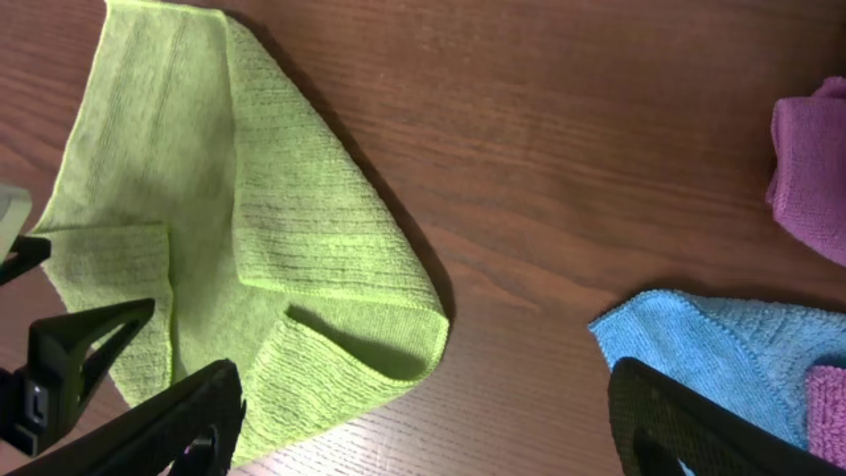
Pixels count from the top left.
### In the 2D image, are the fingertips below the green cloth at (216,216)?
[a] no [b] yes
b

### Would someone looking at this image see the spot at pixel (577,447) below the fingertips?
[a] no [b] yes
b

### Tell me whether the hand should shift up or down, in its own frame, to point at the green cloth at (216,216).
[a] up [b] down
b

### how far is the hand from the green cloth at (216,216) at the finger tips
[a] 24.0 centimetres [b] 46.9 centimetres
a

